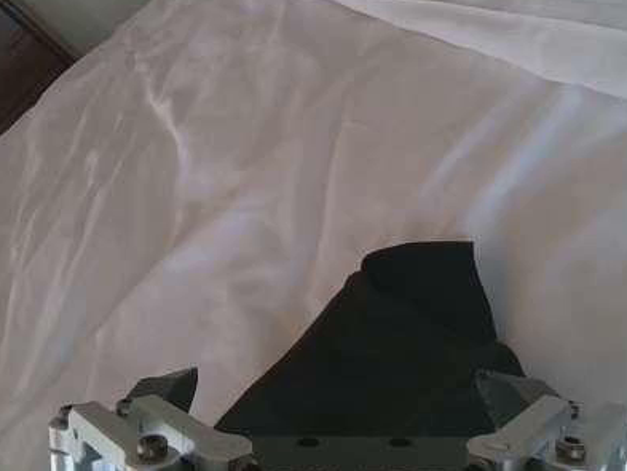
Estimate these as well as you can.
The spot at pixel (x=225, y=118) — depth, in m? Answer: 0.646 m
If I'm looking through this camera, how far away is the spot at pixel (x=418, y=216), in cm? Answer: 37.4 cm
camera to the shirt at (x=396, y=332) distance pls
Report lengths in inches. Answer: 12.1 in
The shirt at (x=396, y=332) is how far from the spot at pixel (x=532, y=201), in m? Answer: 0.100 m
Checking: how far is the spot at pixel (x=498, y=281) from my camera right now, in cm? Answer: 31.3 cm
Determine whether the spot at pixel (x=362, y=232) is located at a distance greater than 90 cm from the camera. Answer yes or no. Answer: No
